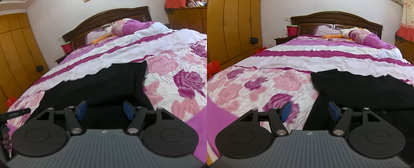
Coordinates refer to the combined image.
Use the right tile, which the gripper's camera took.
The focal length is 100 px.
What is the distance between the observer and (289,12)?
1.856 meters

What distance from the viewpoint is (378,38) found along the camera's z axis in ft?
2.907

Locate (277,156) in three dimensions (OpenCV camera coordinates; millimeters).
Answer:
(-17, 40, 38)

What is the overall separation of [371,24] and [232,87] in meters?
2.490

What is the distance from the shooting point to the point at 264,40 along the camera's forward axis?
2317mm

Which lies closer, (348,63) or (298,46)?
(348,63)

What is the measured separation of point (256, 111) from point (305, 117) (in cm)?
12.9

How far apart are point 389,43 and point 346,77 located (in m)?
2.489

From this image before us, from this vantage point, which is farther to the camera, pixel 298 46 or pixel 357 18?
pixel 357 18

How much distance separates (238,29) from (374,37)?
241.5 cm

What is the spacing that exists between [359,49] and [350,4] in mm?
1725

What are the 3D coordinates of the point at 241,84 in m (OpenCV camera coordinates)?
(-0.262, 0.014, 0.301)

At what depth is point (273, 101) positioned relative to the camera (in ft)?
0.753

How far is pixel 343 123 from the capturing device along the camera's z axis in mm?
70

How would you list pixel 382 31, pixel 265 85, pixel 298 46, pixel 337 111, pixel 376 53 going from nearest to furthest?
pixel 337 111
pixel 265 85
pixel 376 53
pixel 298 46
pixel 382 31

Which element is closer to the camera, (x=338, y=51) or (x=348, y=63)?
(x=348, y=63)

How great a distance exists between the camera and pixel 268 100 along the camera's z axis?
0.772ft

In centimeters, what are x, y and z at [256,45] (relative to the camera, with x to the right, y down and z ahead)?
(-140.7, -91.7, 209.7)

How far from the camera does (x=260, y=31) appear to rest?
7.093 feet

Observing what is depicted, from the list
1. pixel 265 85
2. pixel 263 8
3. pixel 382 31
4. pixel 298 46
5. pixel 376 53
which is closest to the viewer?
pixel 265 85

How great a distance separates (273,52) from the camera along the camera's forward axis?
30.20 inches

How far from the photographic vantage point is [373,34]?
92.3 centimetres

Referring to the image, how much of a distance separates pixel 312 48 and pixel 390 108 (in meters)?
0.710
